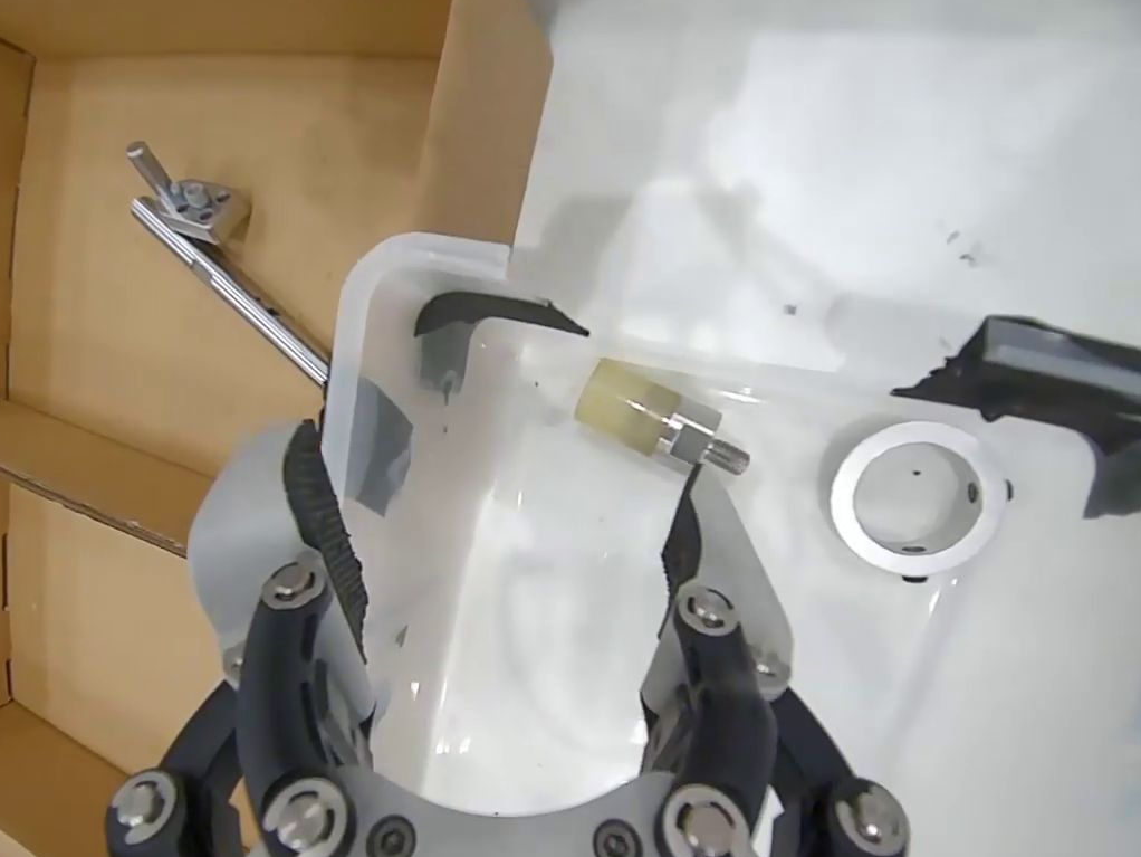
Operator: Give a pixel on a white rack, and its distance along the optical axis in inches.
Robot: There isn't a white rack in this view.
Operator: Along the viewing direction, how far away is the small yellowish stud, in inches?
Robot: Close to 7.1 inches.
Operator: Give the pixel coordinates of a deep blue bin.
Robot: I don't see a deep blue bin.
